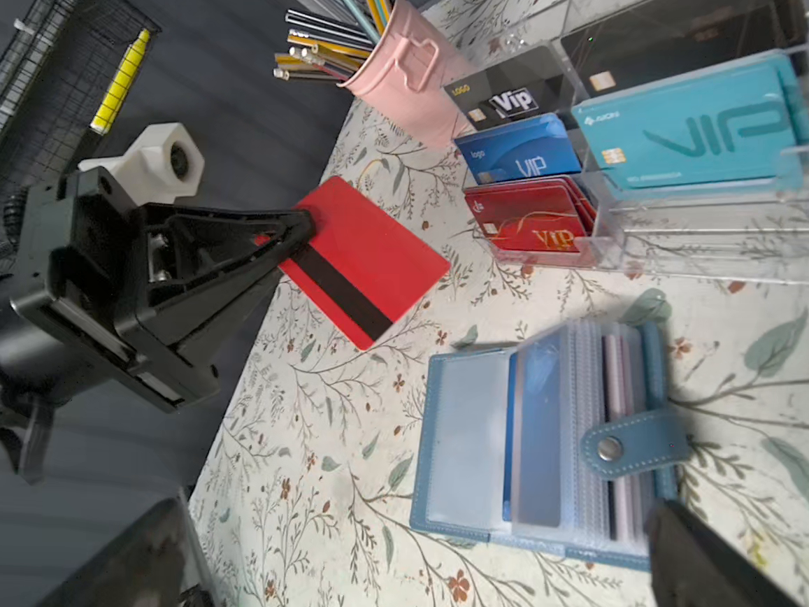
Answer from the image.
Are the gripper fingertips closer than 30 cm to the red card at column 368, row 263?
yes

